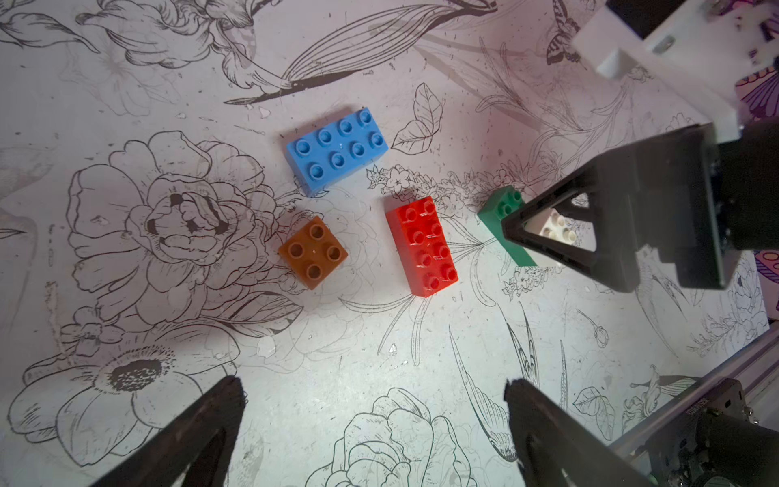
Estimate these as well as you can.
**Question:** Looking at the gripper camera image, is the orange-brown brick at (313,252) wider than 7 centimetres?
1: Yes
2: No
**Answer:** 2

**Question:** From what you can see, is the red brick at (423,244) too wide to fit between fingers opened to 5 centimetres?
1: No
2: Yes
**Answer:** 1

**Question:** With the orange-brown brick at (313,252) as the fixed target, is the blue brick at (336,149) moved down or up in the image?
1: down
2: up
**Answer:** 1

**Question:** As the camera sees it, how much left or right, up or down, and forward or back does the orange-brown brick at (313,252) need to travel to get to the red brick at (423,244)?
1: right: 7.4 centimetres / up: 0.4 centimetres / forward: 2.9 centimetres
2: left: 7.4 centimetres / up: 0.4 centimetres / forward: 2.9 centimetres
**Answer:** 1

